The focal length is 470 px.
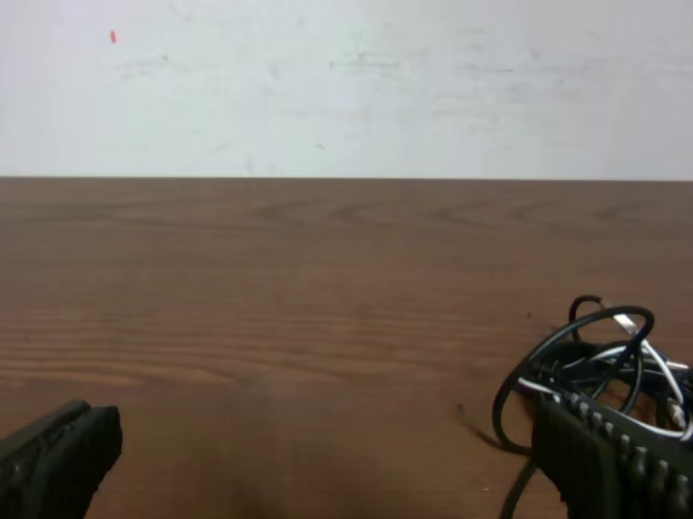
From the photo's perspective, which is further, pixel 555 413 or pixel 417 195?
pixel 417 195

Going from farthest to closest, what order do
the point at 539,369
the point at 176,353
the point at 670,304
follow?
the point at 670,304 > the point at 176,353 > the point at 539,369

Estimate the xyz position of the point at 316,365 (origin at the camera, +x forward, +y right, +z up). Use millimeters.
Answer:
(334, -21, -76)

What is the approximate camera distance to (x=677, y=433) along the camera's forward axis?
282mm

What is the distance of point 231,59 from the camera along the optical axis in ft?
1.719

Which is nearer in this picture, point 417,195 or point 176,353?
point 176,353

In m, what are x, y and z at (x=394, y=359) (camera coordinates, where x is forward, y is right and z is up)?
(0.342, 0.035, -0.073)

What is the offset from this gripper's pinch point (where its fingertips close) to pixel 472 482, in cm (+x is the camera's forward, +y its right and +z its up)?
(16.8, 7.4, -9.1)

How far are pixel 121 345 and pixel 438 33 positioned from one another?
45.8 centimetres

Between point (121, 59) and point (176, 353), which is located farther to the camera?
point (121, 59)

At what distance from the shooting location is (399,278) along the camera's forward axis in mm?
428

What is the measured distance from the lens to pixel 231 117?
55.6cm

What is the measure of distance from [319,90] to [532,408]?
1.353ft

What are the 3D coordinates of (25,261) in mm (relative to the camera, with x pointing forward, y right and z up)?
(428, -301, -2)

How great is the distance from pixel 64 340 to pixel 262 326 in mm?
147

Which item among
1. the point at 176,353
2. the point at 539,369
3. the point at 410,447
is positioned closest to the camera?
the point at 410,447

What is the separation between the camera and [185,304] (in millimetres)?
384

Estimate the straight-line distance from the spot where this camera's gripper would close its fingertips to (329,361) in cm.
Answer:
24.7

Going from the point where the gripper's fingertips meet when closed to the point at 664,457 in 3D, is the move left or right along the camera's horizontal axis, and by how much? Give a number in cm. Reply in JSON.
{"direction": "right", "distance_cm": 5.0}

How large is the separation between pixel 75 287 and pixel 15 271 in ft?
0.224

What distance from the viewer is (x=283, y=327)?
367 mm

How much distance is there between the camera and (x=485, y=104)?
22.60 inches

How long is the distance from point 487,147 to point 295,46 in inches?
10.54

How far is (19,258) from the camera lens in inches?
17.01

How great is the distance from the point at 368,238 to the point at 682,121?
45.3cm

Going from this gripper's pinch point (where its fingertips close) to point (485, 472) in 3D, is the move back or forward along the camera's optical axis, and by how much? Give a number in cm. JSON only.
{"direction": "forward", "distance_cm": 17.4}

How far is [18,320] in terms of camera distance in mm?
360
